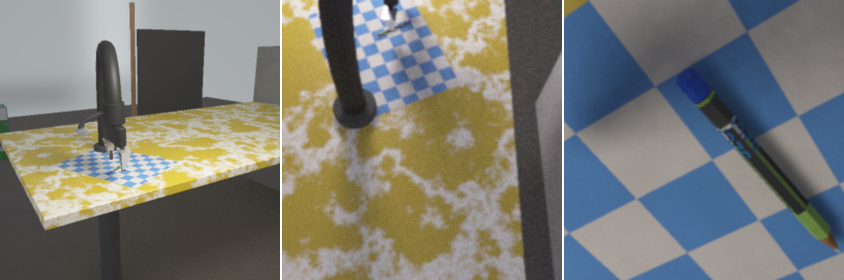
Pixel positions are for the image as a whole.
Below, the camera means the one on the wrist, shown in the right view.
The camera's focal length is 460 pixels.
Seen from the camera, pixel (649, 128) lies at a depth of 152 millimeters.
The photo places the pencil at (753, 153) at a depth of 148 millimeters.
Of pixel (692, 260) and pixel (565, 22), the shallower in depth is pixel (565, 22).
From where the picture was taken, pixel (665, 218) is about 174 millimeters away.
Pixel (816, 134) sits 151 millimeters from the camera.
